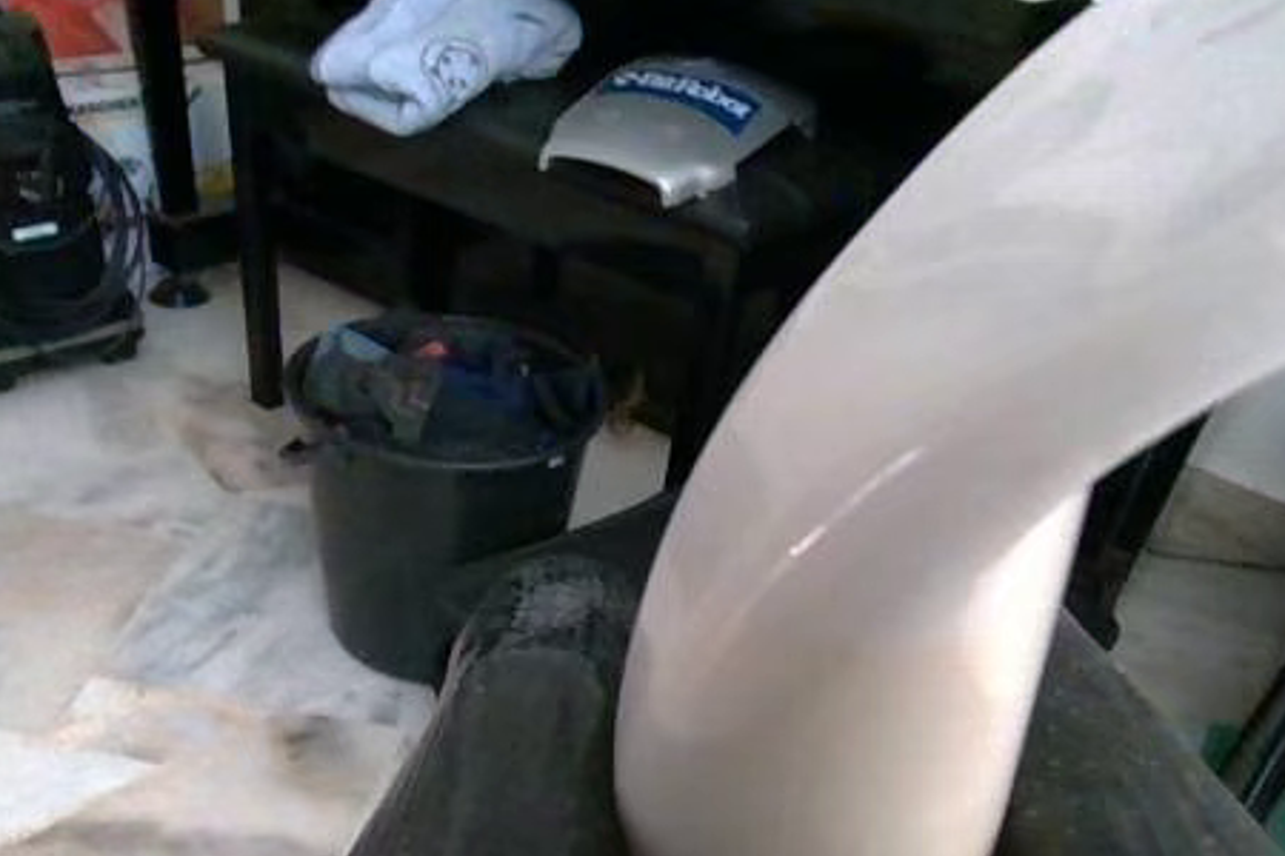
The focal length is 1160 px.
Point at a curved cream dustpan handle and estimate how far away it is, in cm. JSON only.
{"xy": [1252, 164], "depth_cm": 6.4}
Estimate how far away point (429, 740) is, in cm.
7.2
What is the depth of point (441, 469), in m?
0.902
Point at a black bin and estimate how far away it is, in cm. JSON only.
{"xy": [426, 486], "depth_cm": 91.7}
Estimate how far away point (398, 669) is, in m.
1.071
